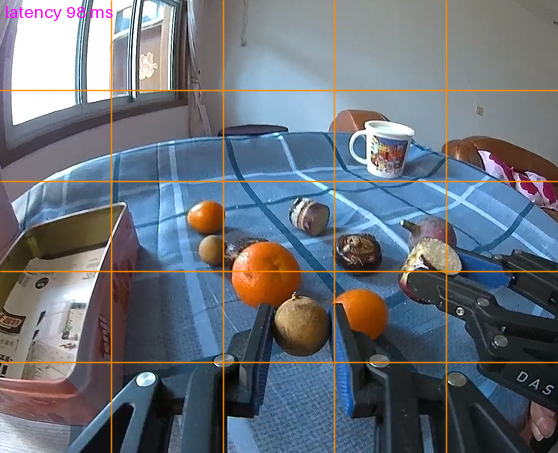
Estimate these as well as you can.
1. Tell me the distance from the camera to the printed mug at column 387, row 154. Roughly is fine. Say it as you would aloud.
Seventeen inches.
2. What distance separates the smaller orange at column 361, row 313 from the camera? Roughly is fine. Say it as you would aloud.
Five inches.
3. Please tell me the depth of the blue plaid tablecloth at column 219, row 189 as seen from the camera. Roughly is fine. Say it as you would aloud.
Fifteen inches.
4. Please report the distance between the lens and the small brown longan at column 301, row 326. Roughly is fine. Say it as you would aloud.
Four inches.
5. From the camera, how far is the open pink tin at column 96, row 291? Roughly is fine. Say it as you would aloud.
Five inches.
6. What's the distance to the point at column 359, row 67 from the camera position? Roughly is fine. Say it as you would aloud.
Eighty-two inches.
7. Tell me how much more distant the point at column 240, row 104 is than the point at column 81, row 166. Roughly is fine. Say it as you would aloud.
Eighty-one inches.
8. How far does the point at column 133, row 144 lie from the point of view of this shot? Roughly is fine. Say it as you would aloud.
Sixty inches.
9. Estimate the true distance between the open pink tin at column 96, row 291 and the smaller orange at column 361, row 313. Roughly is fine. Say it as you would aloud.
Six inches.
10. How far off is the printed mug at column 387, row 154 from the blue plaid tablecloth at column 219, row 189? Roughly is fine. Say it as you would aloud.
Twelve inches.
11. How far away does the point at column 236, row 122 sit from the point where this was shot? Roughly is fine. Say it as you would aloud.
One hundred inches.
